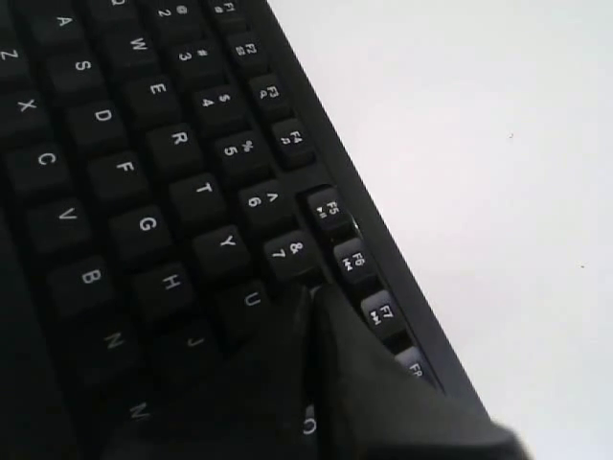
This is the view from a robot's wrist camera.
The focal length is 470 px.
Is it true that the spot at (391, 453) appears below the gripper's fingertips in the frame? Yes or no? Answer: Yes.
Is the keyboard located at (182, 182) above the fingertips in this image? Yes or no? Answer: Yes.
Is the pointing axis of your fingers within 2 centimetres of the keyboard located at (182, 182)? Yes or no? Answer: No.
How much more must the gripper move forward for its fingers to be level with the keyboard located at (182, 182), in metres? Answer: 0.041 metres.
